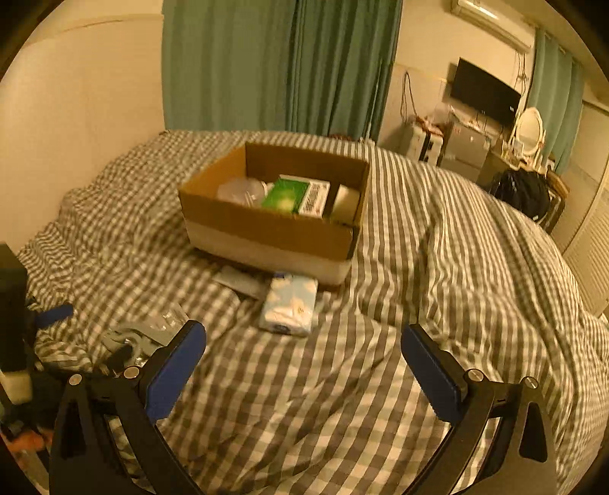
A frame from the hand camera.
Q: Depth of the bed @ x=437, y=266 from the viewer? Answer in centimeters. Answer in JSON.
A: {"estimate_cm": 29.4}
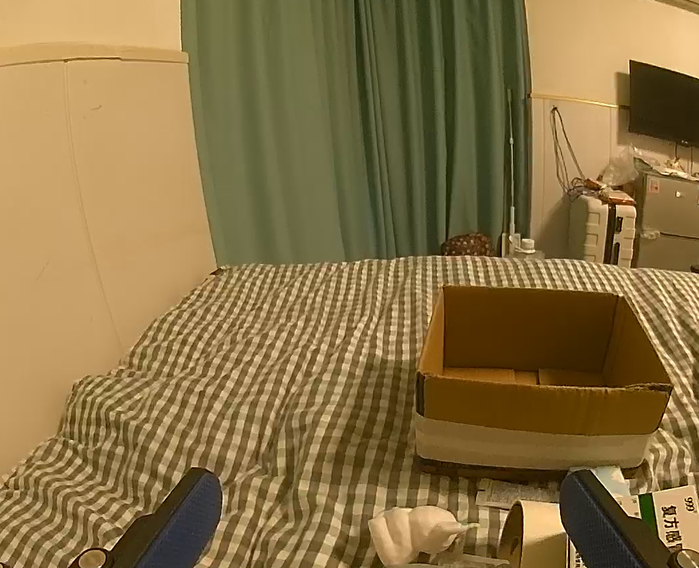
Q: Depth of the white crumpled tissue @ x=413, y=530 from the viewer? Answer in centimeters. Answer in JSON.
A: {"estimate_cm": 25.3}
